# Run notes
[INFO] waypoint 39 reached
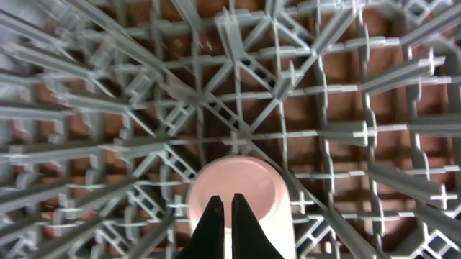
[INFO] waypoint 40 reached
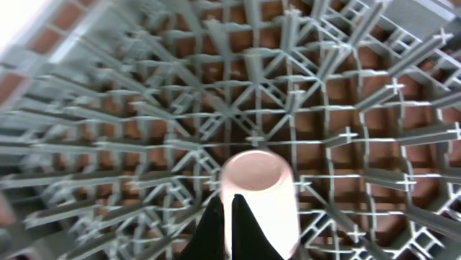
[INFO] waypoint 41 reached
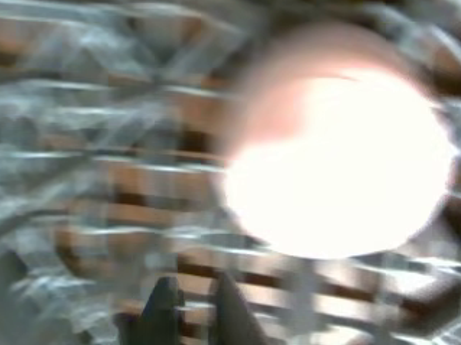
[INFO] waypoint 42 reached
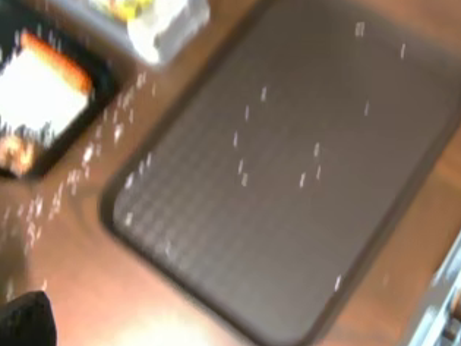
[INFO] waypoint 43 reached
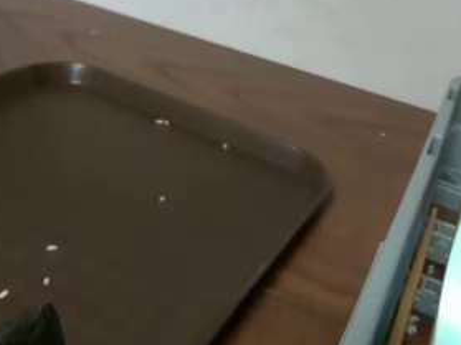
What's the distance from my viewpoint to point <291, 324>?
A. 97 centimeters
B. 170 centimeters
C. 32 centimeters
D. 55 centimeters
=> C. 32 centimeters
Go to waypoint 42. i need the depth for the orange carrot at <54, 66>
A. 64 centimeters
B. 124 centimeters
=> A. 64 centimeters
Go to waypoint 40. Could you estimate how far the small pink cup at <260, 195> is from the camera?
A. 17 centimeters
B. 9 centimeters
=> A. 17 centimeters
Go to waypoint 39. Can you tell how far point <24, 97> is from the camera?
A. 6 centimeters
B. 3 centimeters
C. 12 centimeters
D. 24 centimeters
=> D. 24 centimeters
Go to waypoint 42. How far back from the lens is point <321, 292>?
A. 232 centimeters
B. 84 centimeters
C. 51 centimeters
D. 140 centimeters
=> C. 51 centimeters
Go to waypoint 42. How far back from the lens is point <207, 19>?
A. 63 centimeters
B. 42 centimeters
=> A. 63 centimeters
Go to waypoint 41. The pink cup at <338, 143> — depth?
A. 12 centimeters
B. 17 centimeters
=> A. 12 centimeters
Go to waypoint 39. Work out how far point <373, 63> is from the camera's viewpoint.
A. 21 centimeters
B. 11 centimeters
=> A. 21 centimeters
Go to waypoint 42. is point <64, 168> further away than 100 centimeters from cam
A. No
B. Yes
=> A. No
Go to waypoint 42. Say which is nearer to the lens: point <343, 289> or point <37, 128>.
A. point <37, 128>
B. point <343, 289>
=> B. point <343, 289>
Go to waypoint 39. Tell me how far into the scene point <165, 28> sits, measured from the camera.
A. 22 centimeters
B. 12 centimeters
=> A. 22 centimeters
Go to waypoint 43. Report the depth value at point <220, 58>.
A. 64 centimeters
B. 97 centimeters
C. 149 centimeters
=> A. 64 centimeters
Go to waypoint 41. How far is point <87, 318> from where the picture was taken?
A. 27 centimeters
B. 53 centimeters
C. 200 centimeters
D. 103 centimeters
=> A. 27 centimeters
